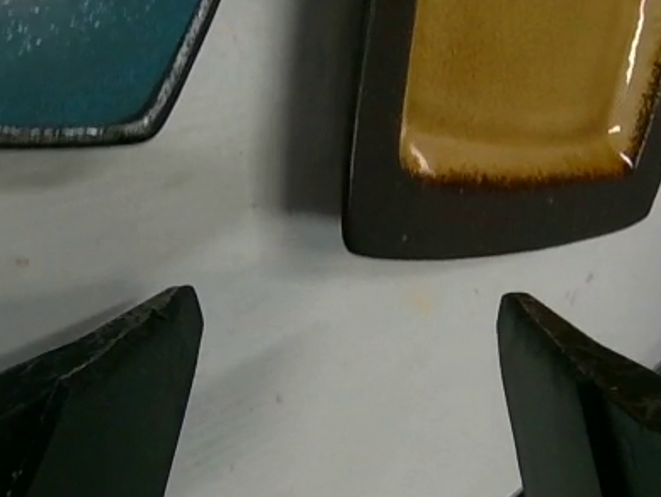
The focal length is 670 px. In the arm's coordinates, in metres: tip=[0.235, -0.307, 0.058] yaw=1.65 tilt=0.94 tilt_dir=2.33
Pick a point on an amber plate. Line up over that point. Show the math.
Amber plate: pixel (468, 211)
Going straight down, the gripper lands at: (242, 260)
Offset right in the picture ≈ 0.065 m
Offset up in the picture ≈ 0.003 m
Picture right, in the arm's axes = (cos(yaw), sin(yaw)) = (cos(1.65), sin(1.65)) = (-0.079, 0.997)
Picture up, in the arm's axes = (-sin(yaw), cos(yaw)) = (-0.997, -0.079)
Move = offset right * picture right + offset up * picture up = 0.065 * (-0.079, 0.997) + 0.003 * (-0.997, -0.079) = (-0.008, 0.065) m
New position = tip + move = (0.235, -0.307) + (-0.008, 0.065) = (0.227, -0.242) m
Length of the move = sqrt((-0.008)^2 + 0.065^2) = 0.065 m
Lined up already (within 0.02 m)? 0.065 >= 0.02, so no
